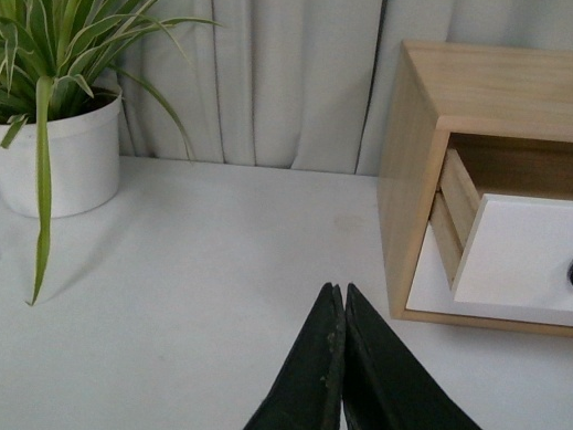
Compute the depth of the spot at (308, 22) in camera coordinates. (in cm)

54.0 cm

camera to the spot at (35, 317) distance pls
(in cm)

41.3 cm

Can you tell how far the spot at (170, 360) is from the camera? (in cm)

38.1 cm

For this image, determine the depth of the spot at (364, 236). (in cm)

54.6 cm

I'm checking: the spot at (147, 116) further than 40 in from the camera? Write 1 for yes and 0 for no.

0

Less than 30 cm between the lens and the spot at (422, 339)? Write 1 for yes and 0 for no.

0

